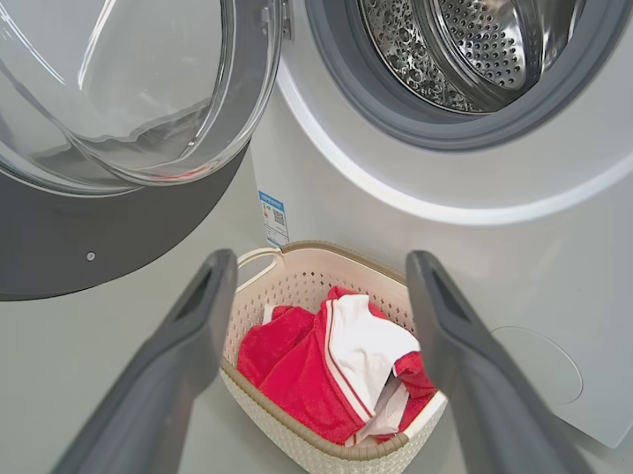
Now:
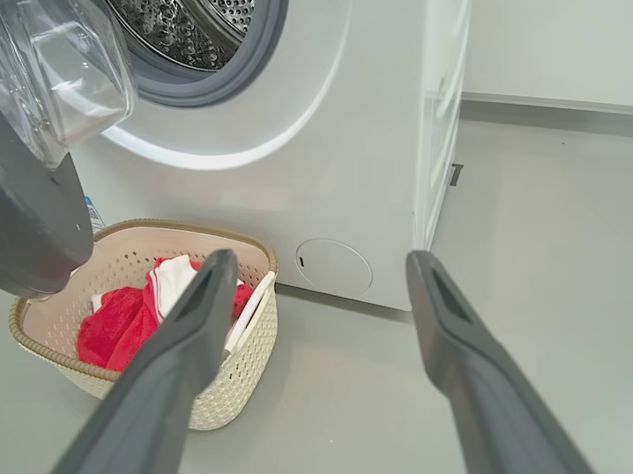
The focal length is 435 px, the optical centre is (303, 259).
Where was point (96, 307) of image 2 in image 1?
[266, 318]
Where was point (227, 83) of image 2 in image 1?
[481, 133]
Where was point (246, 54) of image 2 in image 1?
[524, 108]
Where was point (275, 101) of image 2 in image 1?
[536, 167]
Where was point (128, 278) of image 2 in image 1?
[299, 297]
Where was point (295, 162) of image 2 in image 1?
[535, 240]
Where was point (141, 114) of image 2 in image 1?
[361, 137]
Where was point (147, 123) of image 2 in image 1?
[365, 148]
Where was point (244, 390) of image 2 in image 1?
[395, 471]
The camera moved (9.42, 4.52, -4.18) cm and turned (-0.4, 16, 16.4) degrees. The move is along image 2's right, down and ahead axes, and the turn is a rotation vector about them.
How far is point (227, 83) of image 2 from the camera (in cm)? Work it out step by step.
In image 1: (481, 133)
Lens distortion: small
With the camera's turn undone = (481, 133) rotated by (0.4, -16, -16.4) degrees = (313, 111)
Disparity in x = 313 - 227 = 86 px
Pixels from centre = 313 - 303 = 10 px
Depth = (focal length * move right - pixels from centre * move ahead) / disparity = (435 * 9.42 - 10 * (-4.18)) / 86 = (4097.7 - (-41.8)) / 86 = 4139.5 / 86 = 48.1 cm
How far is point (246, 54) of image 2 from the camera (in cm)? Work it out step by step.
In image 1: (524, 108)
Lens distortion: small
With the camera's turn undone = (524, 108) rotated by (0.4, -16, -16.4) degrees = (343, 81)
Disparity in x = 343 - 246 = 97 px
Pixels from centre = 343 - 303 = 40 px
Depth = (focal length * move right - pixels from centre * move ahead) / disparity = (435 * 9.42 - 40 * (-4.18)) / 97 = (4097.7 - (-167.2)) / 97 = 4264.9 / 97 = 44.0 cm
